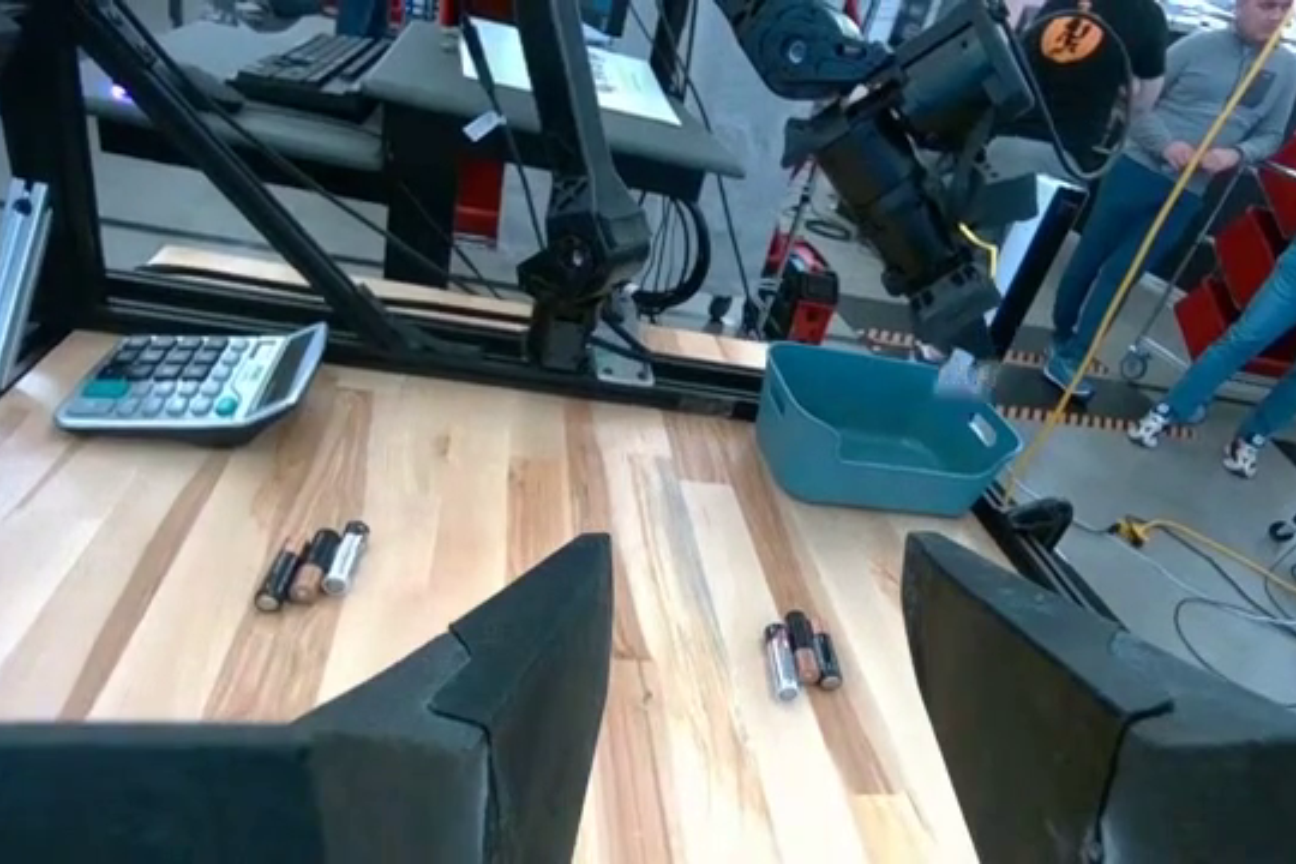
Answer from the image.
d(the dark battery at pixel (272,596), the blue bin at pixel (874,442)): 52.4 centimeters
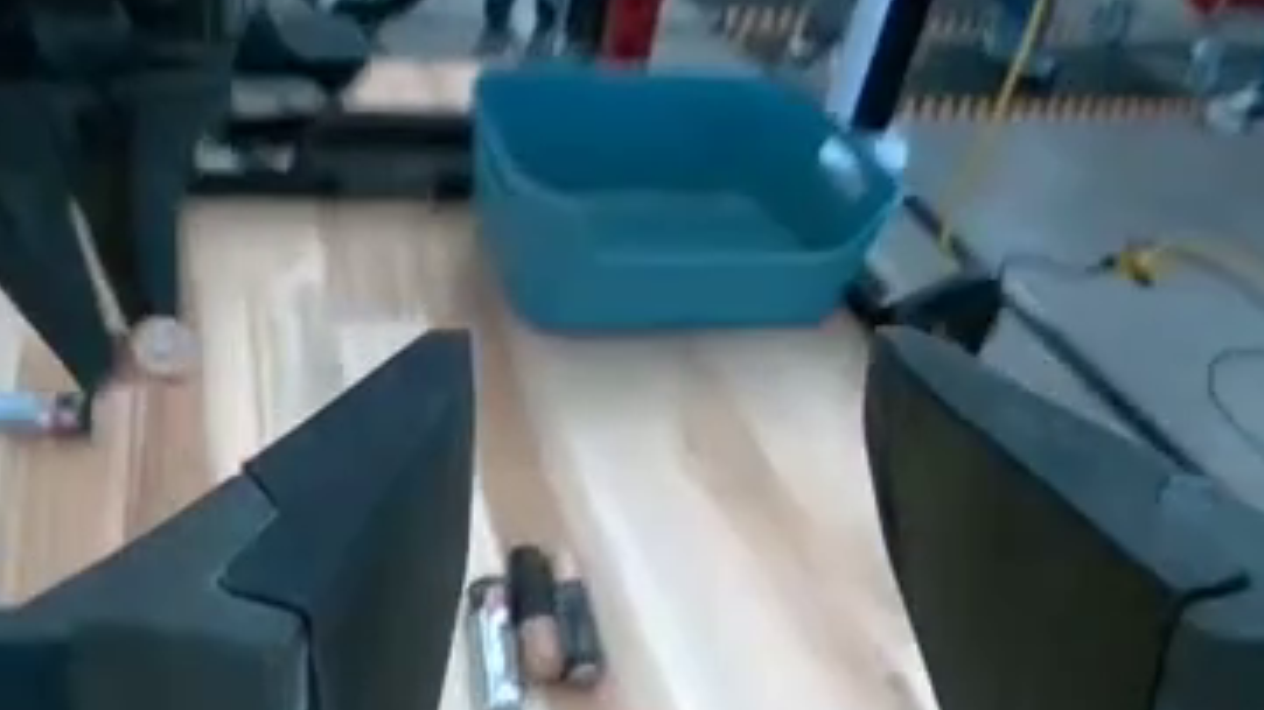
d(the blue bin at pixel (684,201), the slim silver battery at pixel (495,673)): 34.7 centimeters
